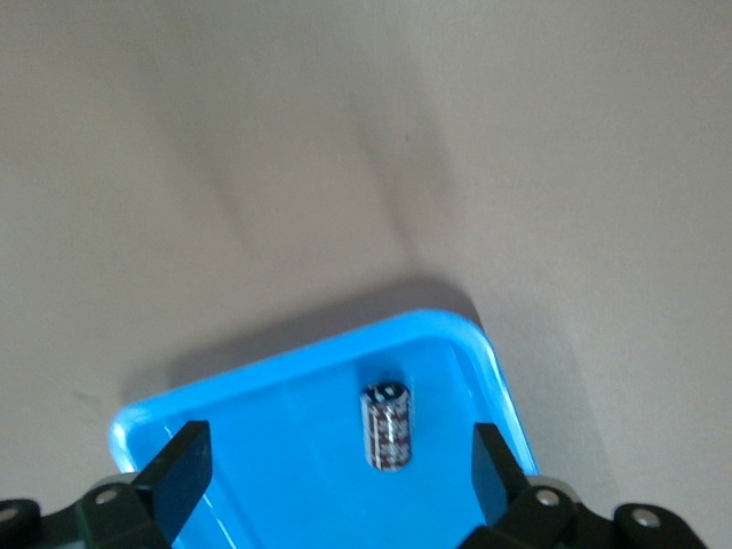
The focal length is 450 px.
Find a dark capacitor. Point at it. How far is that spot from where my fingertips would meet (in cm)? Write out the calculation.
Where the fingertips would meet: pixel (341, 447), depth ≈ 16.4 cm
Dark capacitor: pixel (387, 426), depth ≈ 26.2 cm
Ahead = object depth − fingertip depth = 26.2 − 16.4 = 9.8 cm
Right of the fingertips ≈ 2.1 cm
Down from the fingertips ≈ 2.5 cm
Straight-line distance = √(ahead² + right² + down²) = √(9.8² + 2.1² + 2.5²) = 10.3 cm
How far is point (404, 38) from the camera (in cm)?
23.3
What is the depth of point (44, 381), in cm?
33.0
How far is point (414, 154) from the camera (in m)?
0.248
